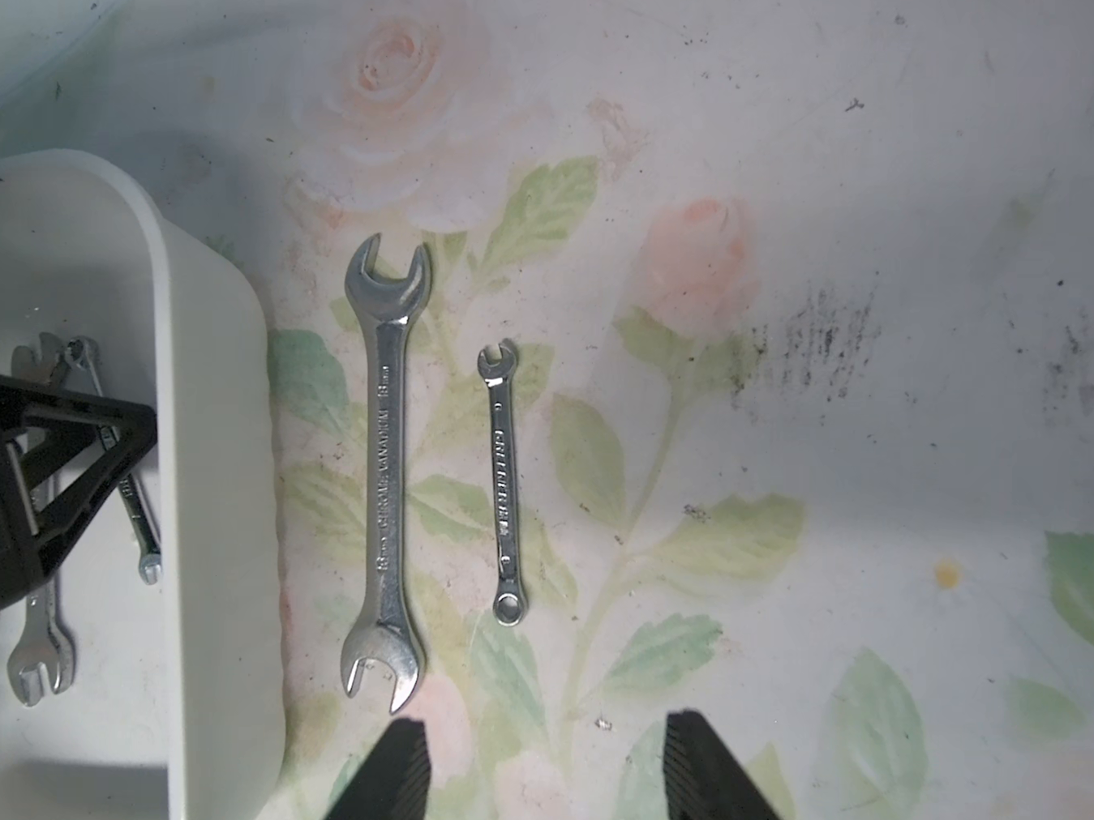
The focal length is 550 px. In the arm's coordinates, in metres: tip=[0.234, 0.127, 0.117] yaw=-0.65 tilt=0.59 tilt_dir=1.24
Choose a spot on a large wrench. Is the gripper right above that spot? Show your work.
Large wrench: at (386, 470)
Where the gripper would land: (592, 598)
Offset right in the picture ≈ -0.081 m
Offset up in the picture ≈ 0.042 m
Picture right, in the arm's axes = (cos(yaw), sin(yaw)) = (cos(-0.65), sin(-0.65)) = (0.796, -0.605)
Picture up, in the arm's axes = (-sin(yaw), cos(yaw)) = (0.605, 0.796)
Move = offset right * picture right + offset up * picture up = -0.081 * (0.796, -0.605) + 0.042 * (0.605, 0.796) = (-0.039, 0.082) m
Goal = tip + move = (0.234, 0.127) + (-0.039, 0.082) = (0.195, 0.209) m
Length of the move = sqrt((-0.039)^2 + 0.082^2) = 0.091 m
Lined up (within 0.02 m)? 0.091 >= 0.02, so no
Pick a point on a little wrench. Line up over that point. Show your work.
Little wrench: at (504, 477)
Where the gripper would land: (592, 598)
Offset right in the picture ≈ -0.033 m
Offset up in the picture ≈ 0.040 m
Picture right, in the arm's axes = (cos(yaw), sin(yaw)) = (cos(-0.65), sin(-0.65)) = (0.796, -0.605)
Picture up, in the arm's axes = (-sin(yaw), cos(yaw)) = (0.605, 0.796)
Move = offset right * picture right + offset up * picture up = -0.033 * (0.796, -0.605) + 0.040 * (0.605, 0.796) = (-0.002, 0.052) m
Goal = tip + move = (0.234, 0.127) + (-0.002, 0.052) = (0.232, 0.179) m
Length of the move = sqrt((-0.002)^2 + 0.052^2) = 0.052 m
Lined up before moving (within 0.02 m)? 0.052 >= 0.02, so no
